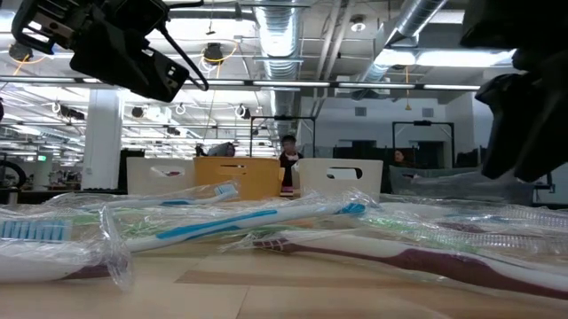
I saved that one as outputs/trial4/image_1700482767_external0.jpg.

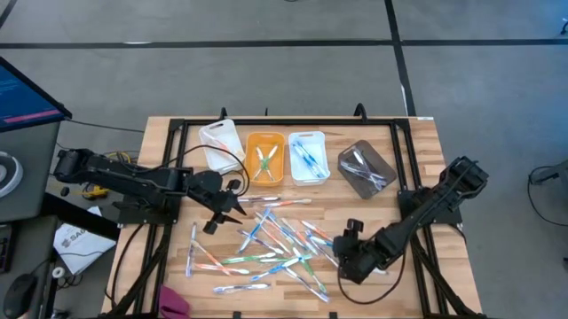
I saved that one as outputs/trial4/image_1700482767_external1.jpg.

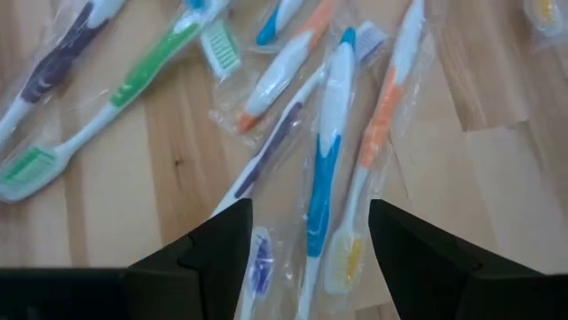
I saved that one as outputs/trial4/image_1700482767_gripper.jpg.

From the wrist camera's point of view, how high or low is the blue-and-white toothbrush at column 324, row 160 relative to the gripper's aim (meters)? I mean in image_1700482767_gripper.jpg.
0.006 m up.
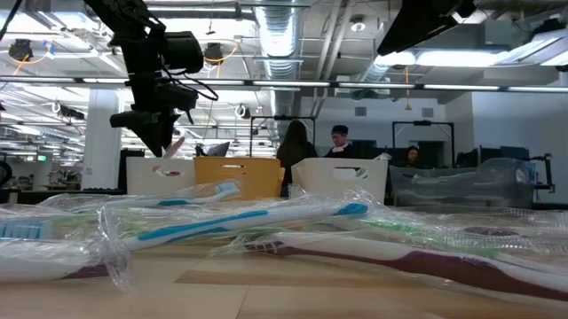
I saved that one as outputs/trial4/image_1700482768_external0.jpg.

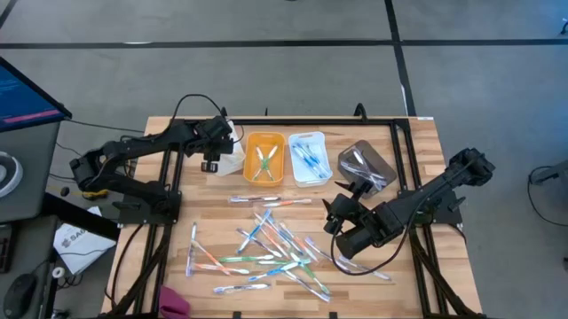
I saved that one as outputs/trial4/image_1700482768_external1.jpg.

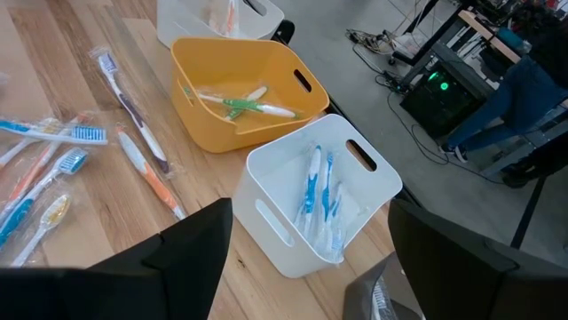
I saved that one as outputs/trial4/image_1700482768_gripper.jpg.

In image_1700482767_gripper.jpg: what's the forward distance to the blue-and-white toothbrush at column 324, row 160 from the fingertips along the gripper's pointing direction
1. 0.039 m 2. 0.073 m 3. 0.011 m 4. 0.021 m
1
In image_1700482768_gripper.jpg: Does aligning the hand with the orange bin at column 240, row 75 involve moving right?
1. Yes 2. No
2
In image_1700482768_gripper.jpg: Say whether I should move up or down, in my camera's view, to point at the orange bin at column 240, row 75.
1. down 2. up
2
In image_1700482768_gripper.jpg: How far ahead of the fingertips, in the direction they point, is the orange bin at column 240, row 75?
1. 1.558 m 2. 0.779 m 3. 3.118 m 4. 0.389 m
4
